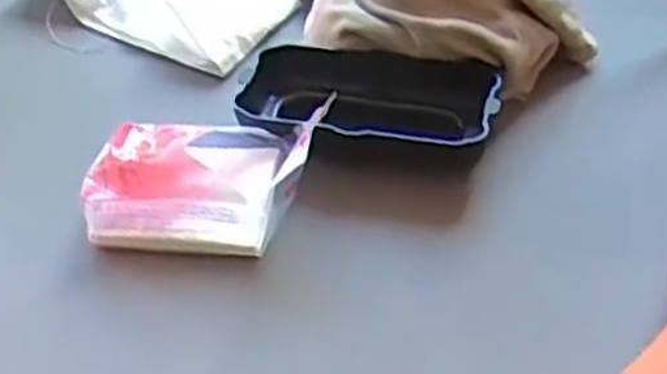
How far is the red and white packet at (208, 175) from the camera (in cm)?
36.3
